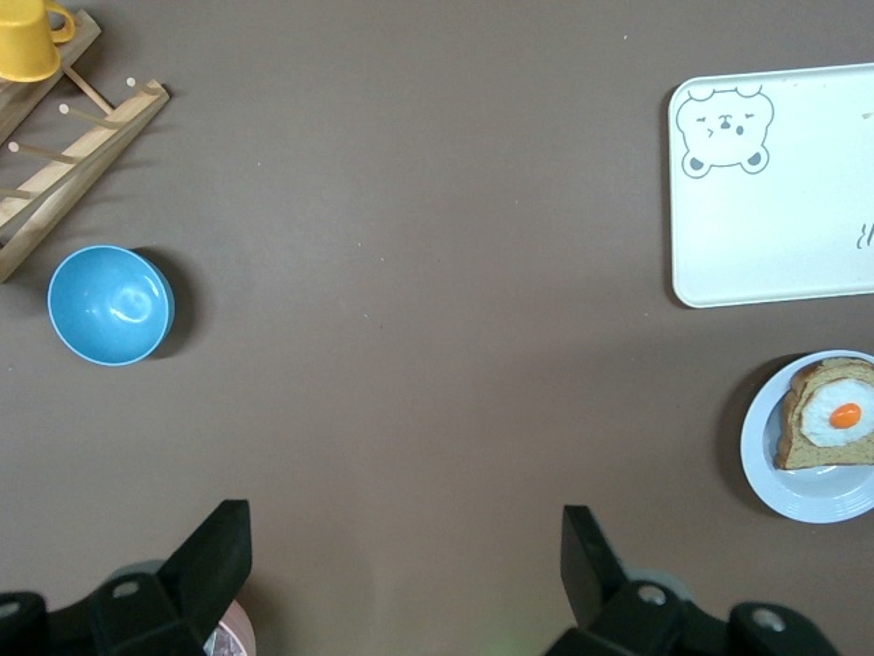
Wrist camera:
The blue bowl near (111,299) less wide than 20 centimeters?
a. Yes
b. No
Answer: a. Yes
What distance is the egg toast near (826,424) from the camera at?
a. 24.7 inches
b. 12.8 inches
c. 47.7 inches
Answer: a. 24.7 inches
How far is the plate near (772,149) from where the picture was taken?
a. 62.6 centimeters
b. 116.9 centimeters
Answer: a. 62.6 centimeters
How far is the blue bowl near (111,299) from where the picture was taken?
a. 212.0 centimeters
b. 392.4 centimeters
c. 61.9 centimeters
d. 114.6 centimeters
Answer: c. 61.9 centimeters
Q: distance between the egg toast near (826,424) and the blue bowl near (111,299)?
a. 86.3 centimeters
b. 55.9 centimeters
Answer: a. 86.3 centimeters
